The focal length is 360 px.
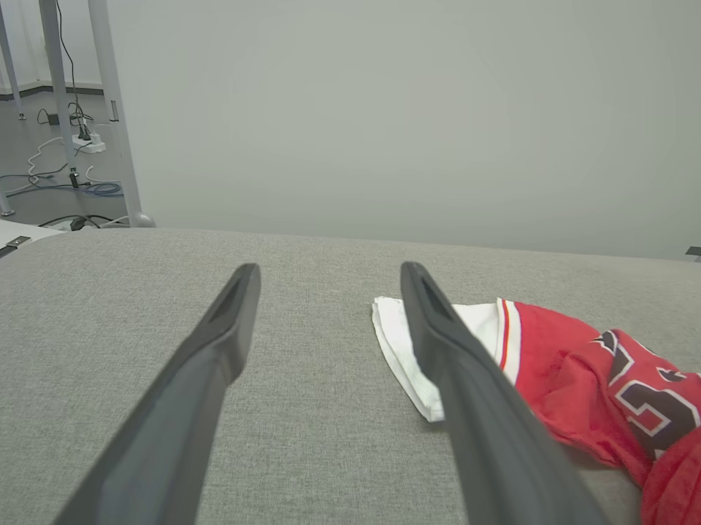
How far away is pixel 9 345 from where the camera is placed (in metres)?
0.248

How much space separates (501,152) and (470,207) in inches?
4.37

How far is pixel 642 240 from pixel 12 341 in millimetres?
1007

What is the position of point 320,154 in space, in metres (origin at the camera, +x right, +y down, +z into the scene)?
(-0.053, -0.189, 0.617)

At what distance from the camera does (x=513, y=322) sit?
0.325 m

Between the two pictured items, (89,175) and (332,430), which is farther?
(89,175)

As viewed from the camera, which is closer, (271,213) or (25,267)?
(25,267)

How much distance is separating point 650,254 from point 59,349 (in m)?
1.007

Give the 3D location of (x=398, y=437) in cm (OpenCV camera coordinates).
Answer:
(3.0, 11.3, 23.6)

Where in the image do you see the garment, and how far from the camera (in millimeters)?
(580,365), 261 millimeters

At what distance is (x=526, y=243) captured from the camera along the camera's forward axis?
748 mm

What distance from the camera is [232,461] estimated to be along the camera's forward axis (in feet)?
0.678

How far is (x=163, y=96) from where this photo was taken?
0.544 m

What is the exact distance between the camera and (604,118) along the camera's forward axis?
61.4cm

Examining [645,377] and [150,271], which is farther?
[150,271]

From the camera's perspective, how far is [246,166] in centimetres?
62.1

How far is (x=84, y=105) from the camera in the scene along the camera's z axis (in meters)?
1.994

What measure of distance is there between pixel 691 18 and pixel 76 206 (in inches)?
61.99
